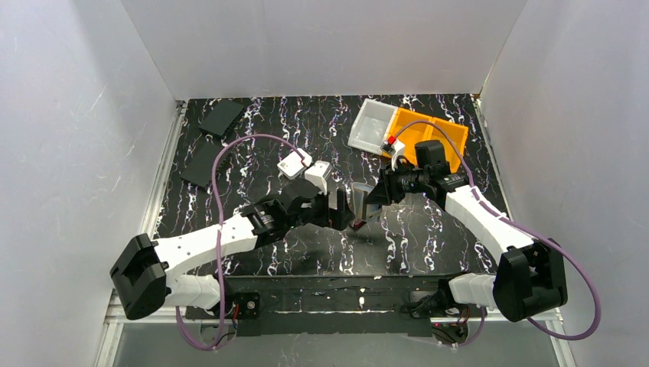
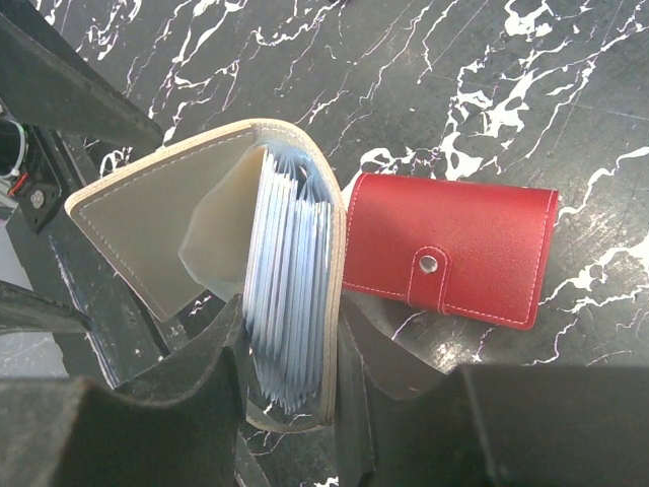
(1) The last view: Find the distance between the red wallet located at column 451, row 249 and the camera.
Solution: 9.0 inches.
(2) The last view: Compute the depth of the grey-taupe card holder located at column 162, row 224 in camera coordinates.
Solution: 5.6 inches.
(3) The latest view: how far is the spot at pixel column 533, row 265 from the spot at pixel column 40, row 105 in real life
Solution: 9.4 inches.
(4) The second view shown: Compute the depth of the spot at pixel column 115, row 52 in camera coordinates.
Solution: 16.4 inches.
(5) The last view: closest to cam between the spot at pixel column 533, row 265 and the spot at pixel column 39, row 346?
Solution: The spot at pixel column 533, row 265.
